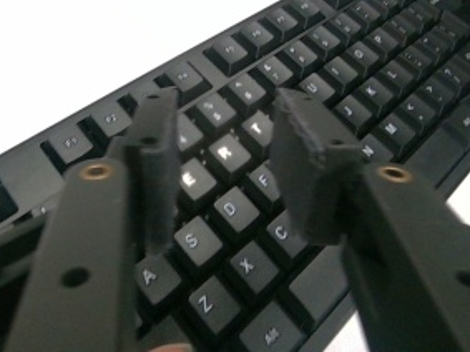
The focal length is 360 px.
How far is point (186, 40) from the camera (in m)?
0.200
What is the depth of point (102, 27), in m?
0.197
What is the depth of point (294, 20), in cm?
19.1
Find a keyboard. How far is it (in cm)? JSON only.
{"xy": [424, 77], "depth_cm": 18.9}
